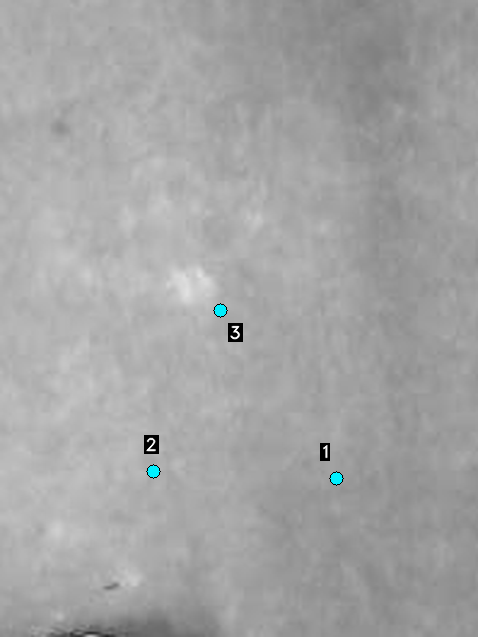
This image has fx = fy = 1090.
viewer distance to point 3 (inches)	10.1
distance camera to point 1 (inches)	10.6
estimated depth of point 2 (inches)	10.5
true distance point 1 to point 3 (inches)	2.0
